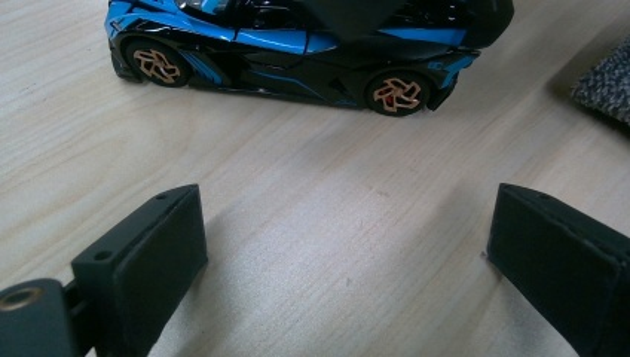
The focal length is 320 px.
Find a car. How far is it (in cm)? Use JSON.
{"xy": [253, 46], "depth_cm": 10.8}
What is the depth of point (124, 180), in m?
0.109
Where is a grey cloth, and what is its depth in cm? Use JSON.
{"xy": [602, 88], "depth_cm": 11.3}
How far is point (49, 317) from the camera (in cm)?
4.6
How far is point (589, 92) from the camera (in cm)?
11.6
